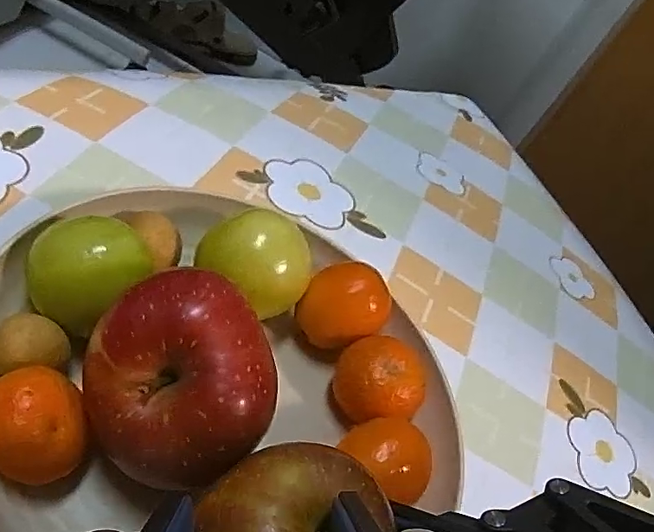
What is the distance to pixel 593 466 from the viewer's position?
1.055ft

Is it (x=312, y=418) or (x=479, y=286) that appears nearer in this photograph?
(x=312, y=418)

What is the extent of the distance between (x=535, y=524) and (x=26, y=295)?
191 millimetres

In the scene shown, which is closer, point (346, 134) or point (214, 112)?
point (214, 112)

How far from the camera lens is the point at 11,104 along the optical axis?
12.14 inches

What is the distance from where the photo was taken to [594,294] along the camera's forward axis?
43.7 centimetres

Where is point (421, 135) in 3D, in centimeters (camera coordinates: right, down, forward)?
(7.1, -9.8, 47.3)

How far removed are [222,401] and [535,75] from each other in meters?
1.291

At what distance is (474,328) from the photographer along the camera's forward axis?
0.348m

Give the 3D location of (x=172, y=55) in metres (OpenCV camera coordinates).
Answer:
(-0.305, -0.439, 1.259)

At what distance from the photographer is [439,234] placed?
0.391 metres

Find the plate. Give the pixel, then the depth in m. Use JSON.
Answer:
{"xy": [301, 394], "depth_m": 0.261}

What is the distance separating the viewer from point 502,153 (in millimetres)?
522

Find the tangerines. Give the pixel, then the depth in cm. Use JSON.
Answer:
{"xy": [381, 377], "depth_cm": 24.8}

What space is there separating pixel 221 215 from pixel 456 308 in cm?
14.3

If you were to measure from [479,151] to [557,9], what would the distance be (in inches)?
35.25

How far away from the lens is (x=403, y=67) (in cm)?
138.1

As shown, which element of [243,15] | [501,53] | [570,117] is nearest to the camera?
[570,117]

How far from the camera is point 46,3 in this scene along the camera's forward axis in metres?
1.125
